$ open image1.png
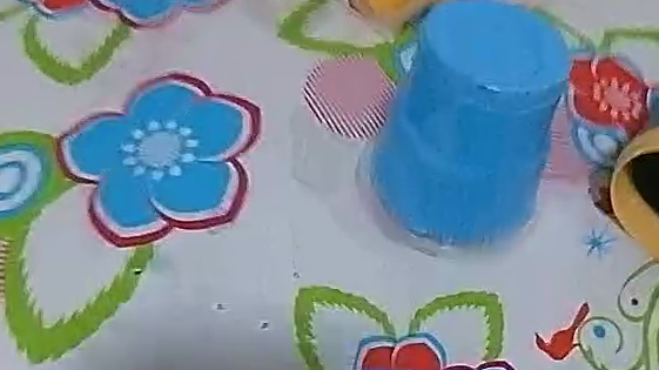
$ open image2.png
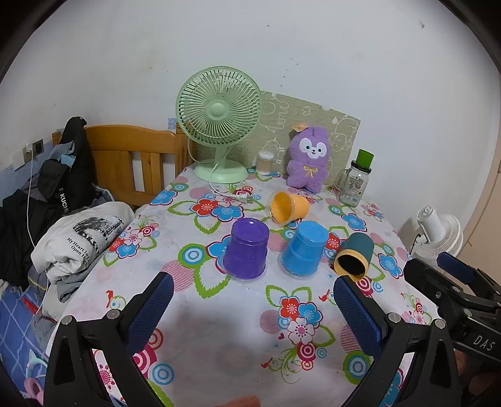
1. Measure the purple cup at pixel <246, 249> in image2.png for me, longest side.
9.4 cm
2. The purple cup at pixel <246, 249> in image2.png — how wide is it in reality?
5.9 cm
